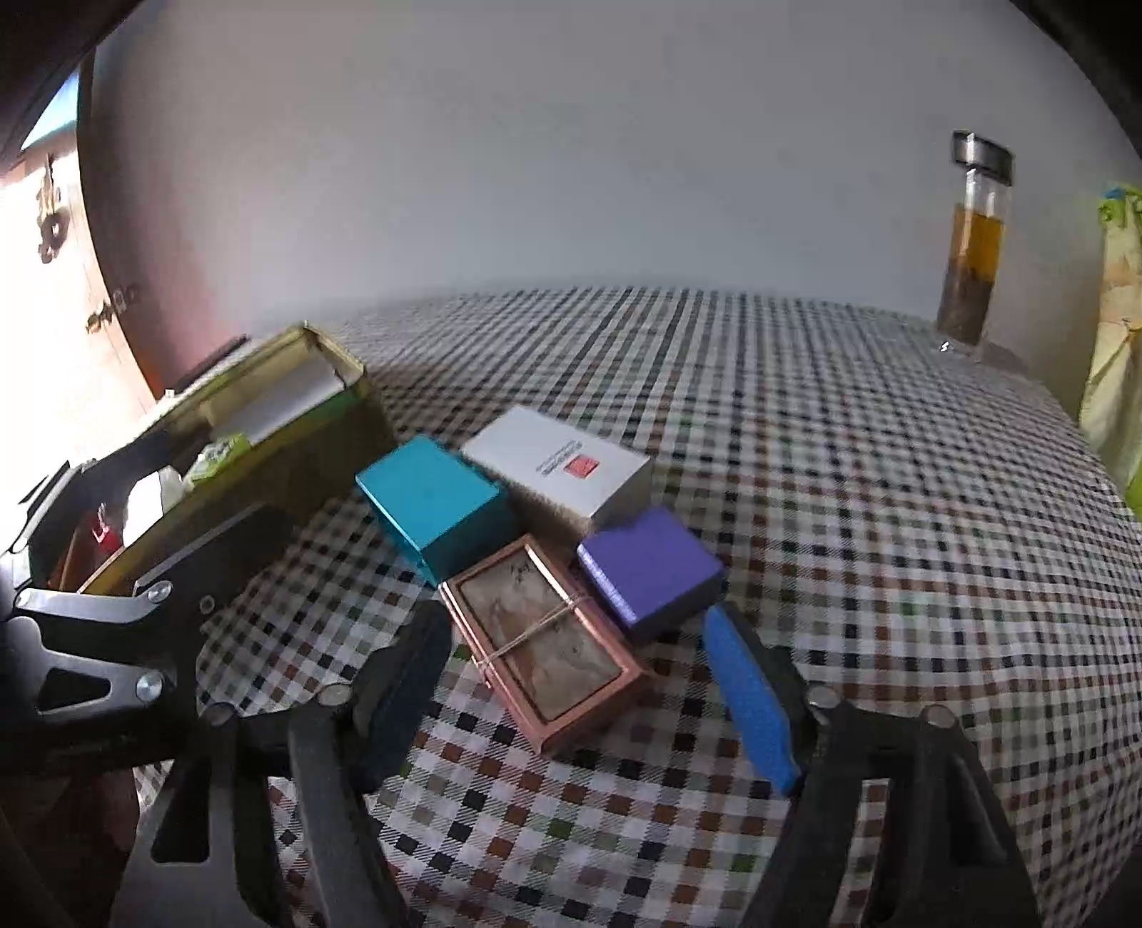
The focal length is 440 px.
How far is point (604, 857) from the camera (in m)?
0.088
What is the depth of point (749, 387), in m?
0.240
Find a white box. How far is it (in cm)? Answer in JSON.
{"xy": [564, 464], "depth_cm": 16.9}
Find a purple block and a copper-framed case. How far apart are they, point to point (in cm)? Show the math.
Purple block: pixel (645, 572), depth: about 13.6 cm
Copper-framed case: pixel (549, 647), depth: about 12.4 cm
Offset across the image: about 3.6 cm
Depth offset = 13.6 - 12.4 = 1.2 cm
Total distance = sqrt(offset across the image^2 + depth offset^2) = sqrt(3.6^2 + 1.2^2) = 3.8 cm
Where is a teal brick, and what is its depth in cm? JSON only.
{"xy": [434, 504], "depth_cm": 15.3}
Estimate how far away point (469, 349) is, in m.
0.318
